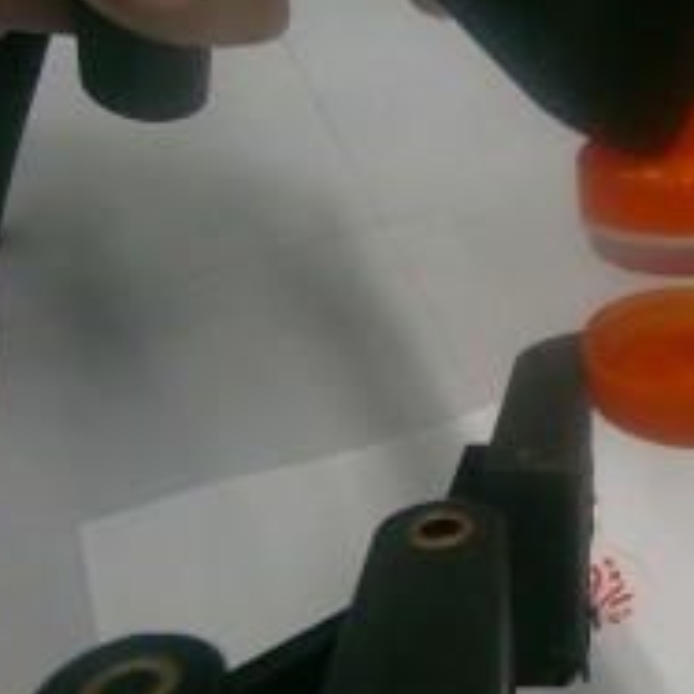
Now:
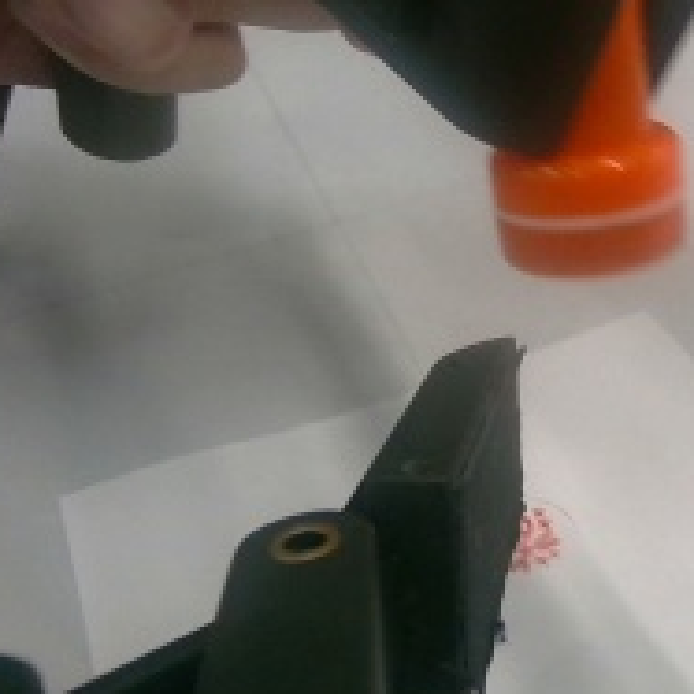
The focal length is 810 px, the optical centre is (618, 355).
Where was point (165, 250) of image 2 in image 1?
[199, 248]
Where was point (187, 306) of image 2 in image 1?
[221, 310]
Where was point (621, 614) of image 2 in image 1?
out of view
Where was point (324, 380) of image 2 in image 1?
[369, 399]
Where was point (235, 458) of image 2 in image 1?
[272, 485]
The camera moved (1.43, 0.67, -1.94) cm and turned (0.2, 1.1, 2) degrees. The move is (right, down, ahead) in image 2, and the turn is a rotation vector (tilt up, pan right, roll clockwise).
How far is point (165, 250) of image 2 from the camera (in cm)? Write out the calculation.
Match in image 1: (199, 248)
Lens distortion: small
With the camera's turn undone = (199, 248) rotated by (-0.2, -1.1, -2) degrees = (176, 265)
Shift in y = 265 − 250 = 15 px
Pixels from centre = 265 − 355 = -90 px
Depth = (focal length × move down − pixels from centre × move ahead) ÷ shift = (810 × 0.67 − (-90) × (-1.94)) ÷ 15 = (542.7 − 174.6) ÷ 15 = 368.1 ÷ 15 = 24.5 cm
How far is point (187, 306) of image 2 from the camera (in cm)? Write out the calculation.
Match in image 1: (221, 310)
Lens distortion: small
With the camera's turn undone = (221, 310) rotated by (-0.2, -1.1, -2) degrees = (200, 327)
Shift in y = 327 − 306 = 21 px
Pixels from centre = 327 − 355 = -28 px
Depth = (focal length × move down − pixels from centre × move ahead) ÷ shift = (810 × 0.67 − (-28) × (-1.94)) ÷ 21 = (542.7 − 54.32) ÷ 21 = 488.38 ÷ 21 = 23.3 cm
